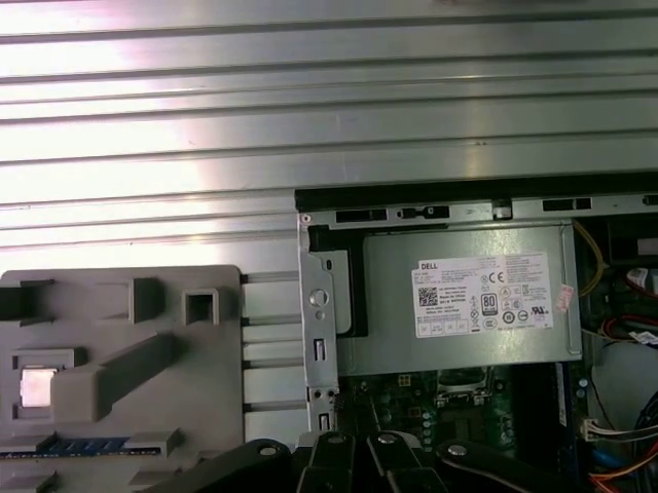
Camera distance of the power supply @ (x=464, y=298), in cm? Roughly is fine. 22 centimeters.
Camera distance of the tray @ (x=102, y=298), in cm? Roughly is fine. 37 centimeters.
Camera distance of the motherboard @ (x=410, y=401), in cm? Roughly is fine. 36 centimeters.
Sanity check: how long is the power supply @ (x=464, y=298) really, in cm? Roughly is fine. 11 centimeters.
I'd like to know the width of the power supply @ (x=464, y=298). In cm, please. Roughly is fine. 8 centimeters.
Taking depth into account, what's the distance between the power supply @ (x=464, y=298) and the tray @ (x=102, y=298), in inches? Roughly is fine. 13 inches.
